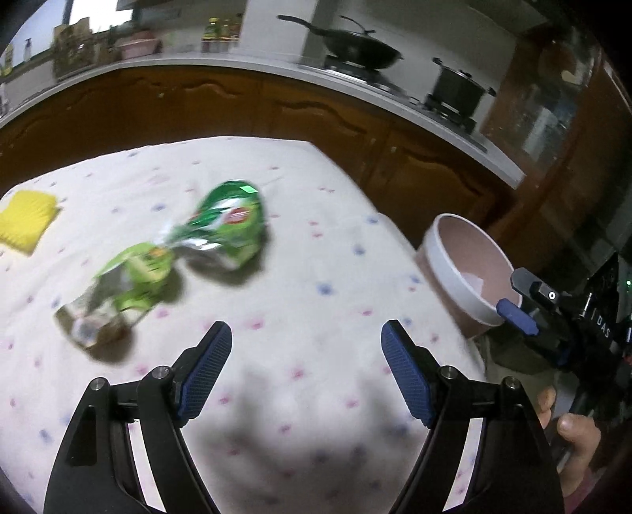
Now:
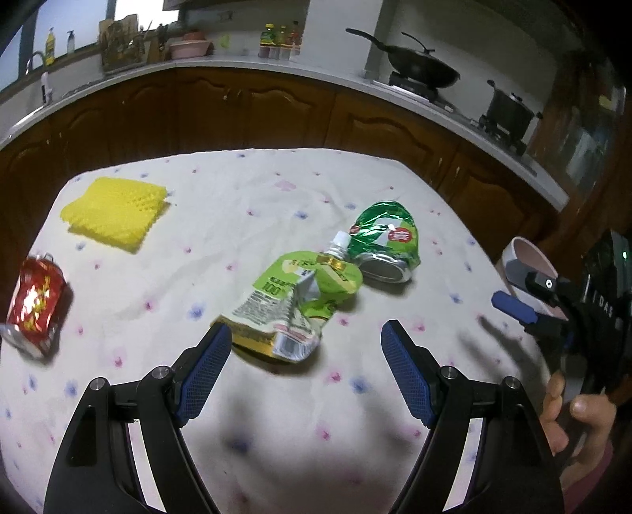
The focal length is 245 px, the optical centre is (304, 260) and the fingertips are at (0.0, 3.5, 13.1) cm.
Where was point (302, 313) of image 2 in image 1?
[118, 303]
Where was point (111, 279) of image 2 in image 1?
[13, 279]
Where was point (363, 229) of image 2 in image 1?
[203, 213]
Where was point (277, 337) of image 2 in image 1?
[75, 324]
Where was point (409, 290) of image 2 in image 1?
[254, 279]
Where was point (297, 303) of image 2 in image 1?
[109, 293]
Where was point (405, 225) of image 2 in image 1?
[247, 204]
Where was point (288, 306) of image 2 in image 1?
[92, 295]
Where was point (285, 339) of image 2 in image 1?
[81, 325]
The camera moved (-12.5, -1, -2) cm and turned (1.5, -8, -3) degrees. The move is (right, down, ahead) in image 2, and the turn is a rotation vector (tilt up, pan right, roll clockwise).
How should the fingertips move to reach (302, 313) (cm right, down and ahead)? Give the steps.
Match in image 1: (118, 303)
Lens distortion: too large to triangulate
Depth by eye ~ 19.2 cm
Right of the camera = (x - centre x) * depth / focal length = (302 - 304) * 19.2 / 245 = -0.2 cm
Down from the camera = (y - centre y) * depth / focal length = (313 - 260) * 19.2 / 245 = 4.2 cm
Offset = (right, down, depth) - fingertips = (-0.2, 4.2, 19.2) - (0.0, 3.5, 13.1) = (-0.2, 0.7, 6.1) cm
Between the fingers? no
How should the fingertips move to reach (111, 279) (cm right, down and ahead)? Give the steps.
Match in image 1: (13, 279)
Lens distortion: too large to triangulate
Depth by eye ~ 18.1 cm
Right of the camera ~ -18.7 cm
Down from the camera ~ 1.9 cm
Offset = (right, down, depth) - fingertips = (-18.7, 1.9, 18.1) - (0.0, 3.5, 13.1) = (-18.7, -1.6, 5.0) cm
Between the fingers? no
